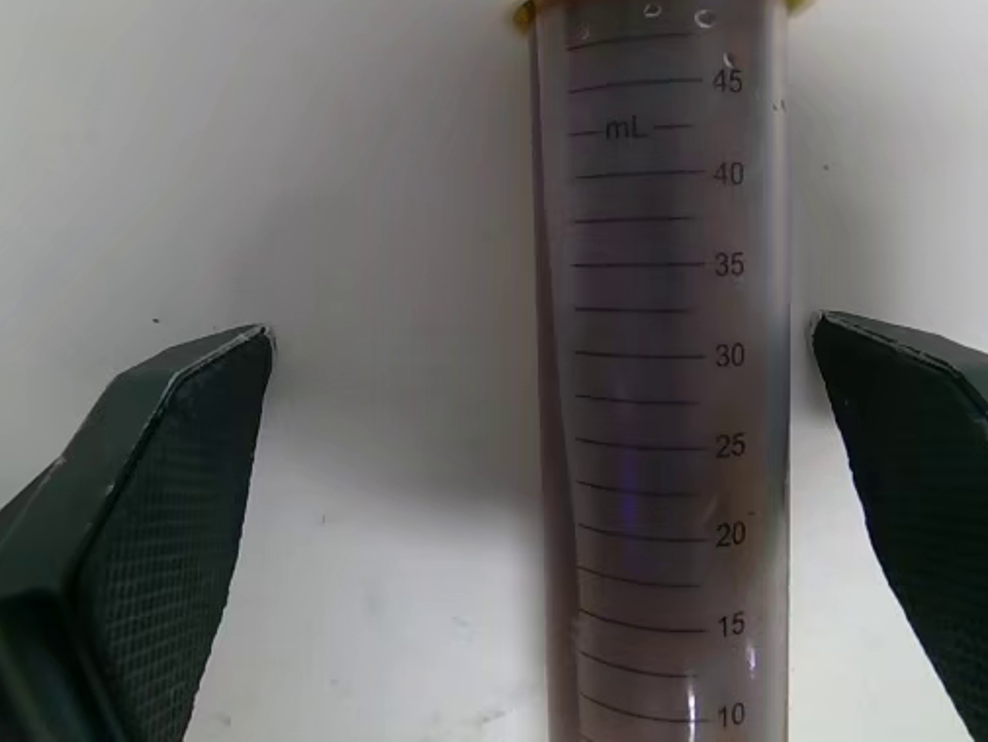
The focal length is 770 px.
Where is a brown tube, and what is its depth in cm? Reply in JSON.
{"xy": [668, 392], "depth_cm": 8.0}
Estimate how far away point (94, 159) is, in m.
0.101
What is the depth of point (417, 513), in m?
0.104
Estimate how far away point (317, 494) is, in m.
0.103
